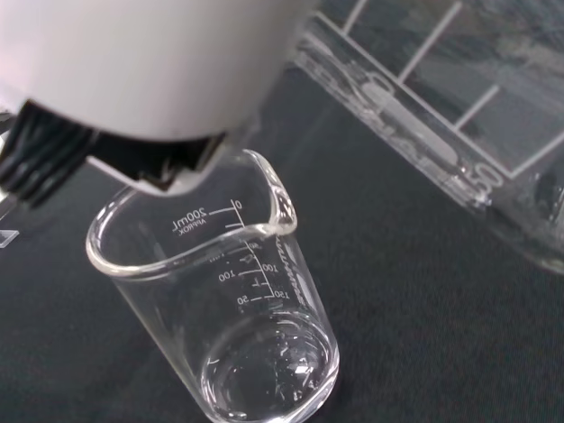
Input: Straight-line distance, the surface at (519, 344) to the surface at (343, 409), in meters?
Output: 0.07 m
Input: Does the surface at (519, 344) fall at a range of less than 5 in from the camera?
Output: no
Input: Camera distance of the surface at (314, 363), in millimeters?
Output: 227 mm
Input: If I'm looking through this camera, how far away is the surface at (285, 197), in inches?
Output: 7 in
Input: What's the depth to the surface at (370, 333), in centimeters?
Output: 24 cm
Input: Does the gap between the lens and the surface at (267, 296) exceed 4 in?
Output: yes
